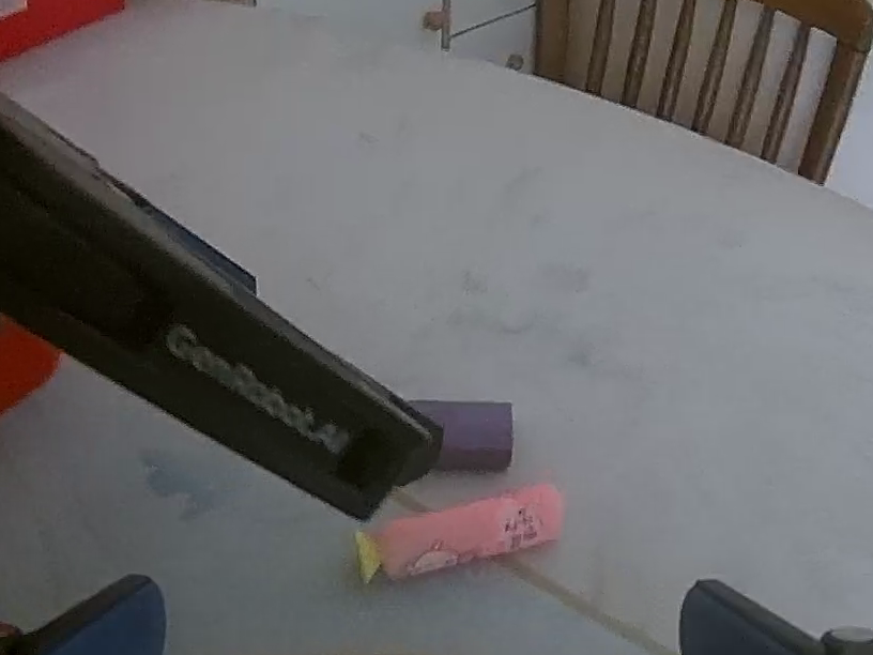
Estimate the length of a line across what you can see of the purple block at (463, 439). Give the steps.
Physical size ≈ 2.2 cm
Edges: (463, 401), (463, 471)
Size in the image = 471 - 401 = 70 px
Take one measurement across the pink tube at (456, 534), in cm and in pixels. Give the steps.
Physical size ≈ 6.0 cm
Edges: (360, 559), (563, 508)
Size in the image = sqrt((563 - 360)^2 + (559 - 508)^2) = 209 px
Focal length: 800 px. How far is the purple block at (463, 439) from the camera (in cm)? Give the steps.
Distance from the camera = focal length * physical size / size in the image = 800 * 2.2 / 70 = 25.1 cm
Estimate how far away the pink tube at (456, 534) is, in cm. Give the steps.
Distance from the camera = focal length * physical size / size in the image = 800 * 6.0 / 209 = 23.0 cm
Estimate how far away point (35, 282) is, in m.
0.10
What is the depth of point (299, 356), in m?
0.12
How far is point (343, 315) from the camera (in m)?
0.31
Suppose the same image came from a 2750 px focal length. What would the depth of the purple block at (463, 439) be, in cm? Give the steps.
Distance from the camera = focal length * physical size / size in the image = 2750 * 2.2 / 70 = 86.4 cm
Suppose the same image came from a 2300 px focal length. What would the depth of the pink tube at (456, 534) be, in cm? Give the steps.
Distance from the camera = focal length * physical size / size in the image = 2300 * 6.0 / 209 = 66.0 cm
